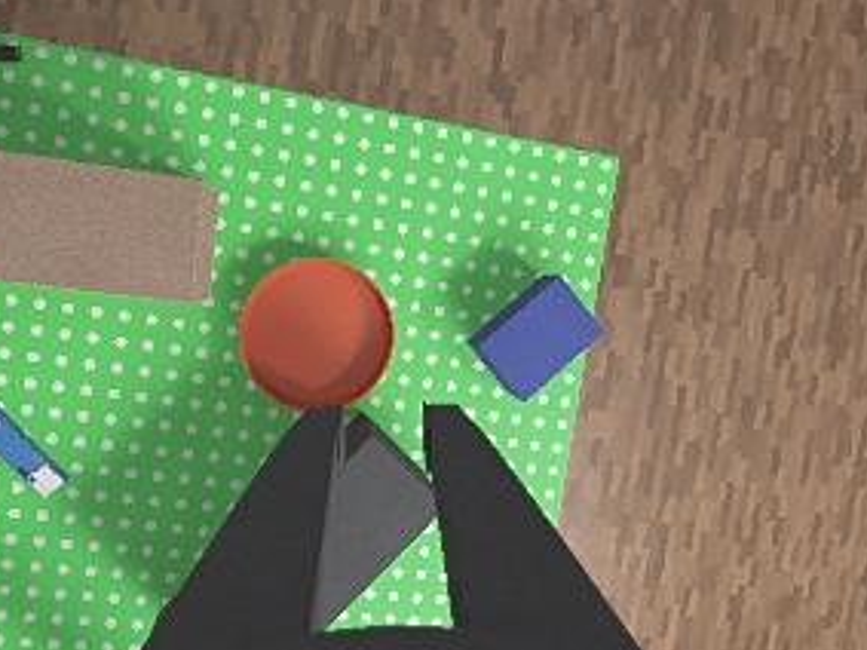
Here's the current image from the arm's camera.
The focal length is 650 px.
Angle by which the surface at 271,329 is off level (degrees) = 0
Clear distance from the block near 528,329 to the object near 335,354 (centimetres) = 5.1
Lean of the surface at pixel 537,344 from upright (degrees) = 90
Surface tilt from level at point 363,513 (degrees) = 0
